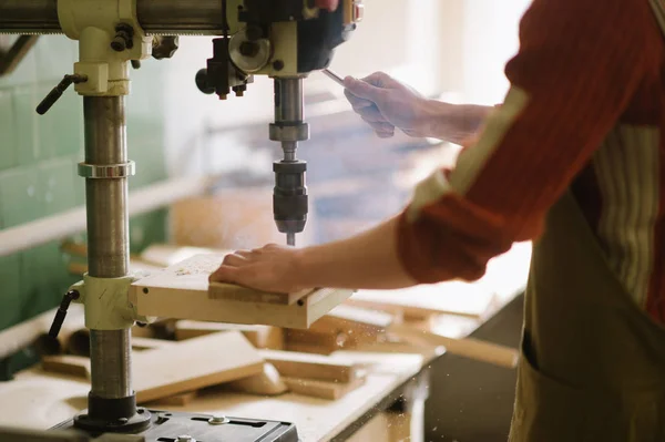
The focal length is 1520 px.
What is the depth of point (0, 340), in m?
3.334
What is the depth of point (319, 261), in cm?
228.6
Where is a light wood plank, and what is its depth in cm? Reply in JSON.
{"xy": [198, 306], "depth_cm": 250.0}
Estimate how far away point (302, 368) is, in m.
3.232
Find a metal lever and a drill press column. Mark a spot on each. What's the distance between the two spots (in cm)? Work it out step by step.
Metal lever: pixel (59, 92), depth ≈ 260.2 cm
Drill press column: pixel (108, 247), depth ≈ 264.9 cm
Difference across the image ≈ 27.7 cm
Depth difference = 264.9 - 260.2 = 4.7 cm
Straight-line distance = sqrt(difference across the image^2 + depth difference^2) = sqrt(27.7^2 + 4.7^2) = 28.1 cm
